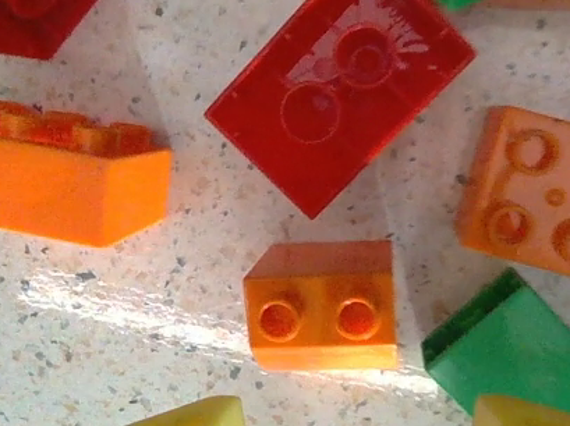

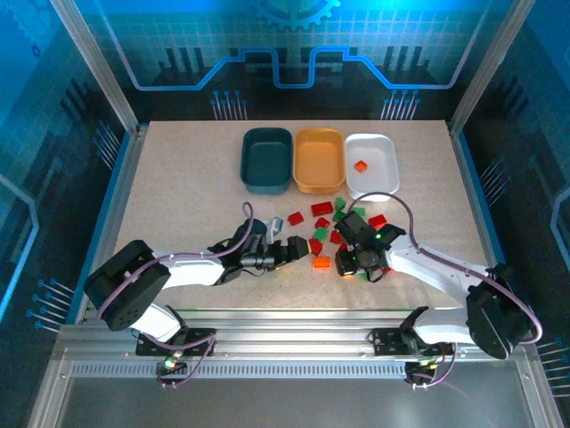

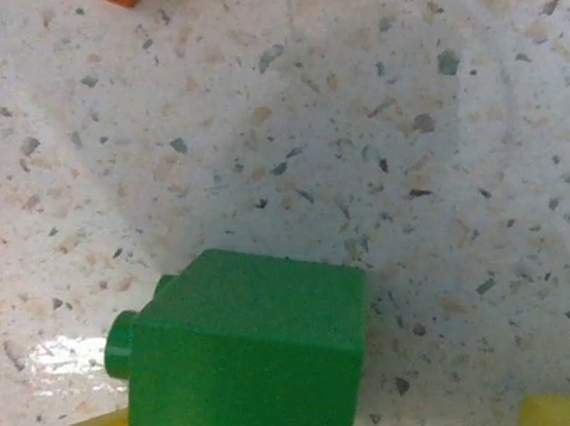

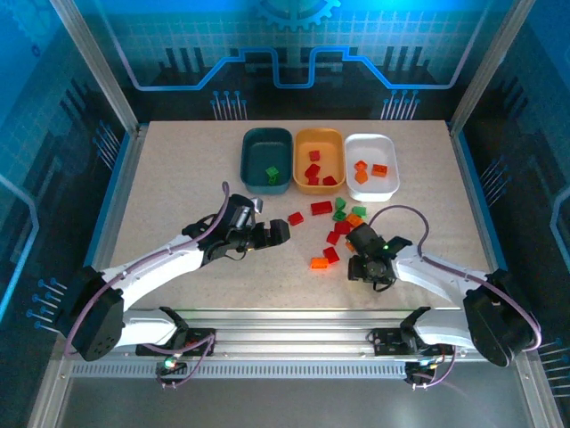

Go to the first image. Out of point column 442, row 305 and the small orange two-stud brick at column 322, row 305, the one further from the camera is point column 442, row 305.
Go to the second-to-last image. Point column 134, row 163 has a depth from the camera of 97 millimeters.
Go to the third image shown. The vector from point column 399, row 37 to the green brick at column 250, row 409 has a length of 60 millimeters.
